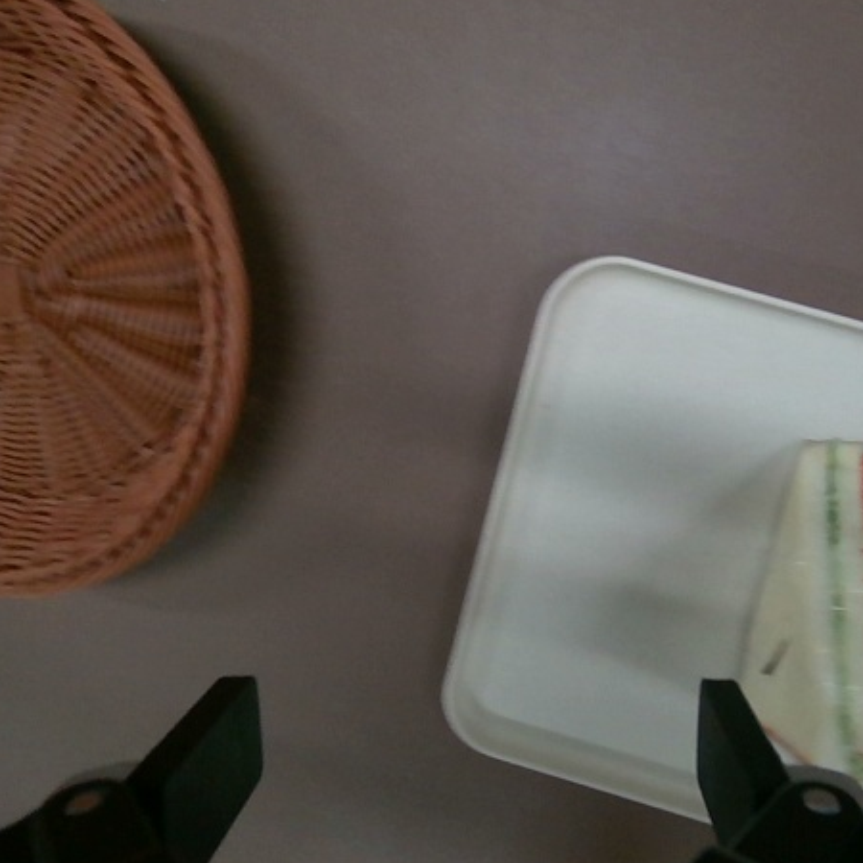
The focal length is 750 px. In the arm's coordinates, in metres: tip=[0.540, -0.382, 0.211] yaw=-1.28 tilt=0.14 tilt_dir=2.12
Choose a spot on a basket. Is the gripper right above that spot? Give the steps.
Basket: at (39, 305)
Going straight down, the gripper lands at: (571, 471)
Gap right in the picture ≈ -0.263 m
Gap up in the picture ≈ 0.083 m
Picture right, in the arm's axes = (cos(yaw), sin(yaw)) = (cos(-1.28), sin(-1.28)) = (0.287, -0.958)
Picture up, in the arm's axes = (-sin(yaw), cos(yaw)) = (0.958, 0.287)
Move = gap right × picture right + gap up × picture up = -0.263 × (0.287, -0.958) + 0.083 × (0.958, 0.287) = (0.004, 0.276) m
Target = tip + move = (0.540, -0.382) + (0.004, 0.276) = (0.544, -0.106) m
Distance to move = √(0.004² + 0.276²) = 0.276 m
Lined up (within 0.02 m)? 0.276 ≥ 0.02, so no
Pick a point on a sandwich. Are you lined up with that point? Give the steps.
Sandwich: at (850, 612)
Going straight down, the gripper lands at: (571, 471)
Gap right in the picture ≈ 0.118 m
Gap up in the picture ≈ -0.041 m
Picture right, in the arm's axes = (cos(yaw), sin(yaw)) = (cos(-1.28), sin(-1.28)) = (0.287, -0.958)
Picture up, in the arm's axes = (-sin(yaw), cos(yaw)) = (0.958, 0.287)
Move = gap right × picture right + gap up × picture up = 0.118 × (0.287, -0.958) + (-0.041) × (0.958, 0.287) = (-0.005, -0.125) m
Target = tip + move = (0.540, -0.382) + (-0.005, -0.125) = (0.535, -0.507) m
Distance to move = √((-0.005)² + (-0.125)²) = 0.125 m
Lined up (within 0.02 m)? 0.125 ≥ 0.02, so no
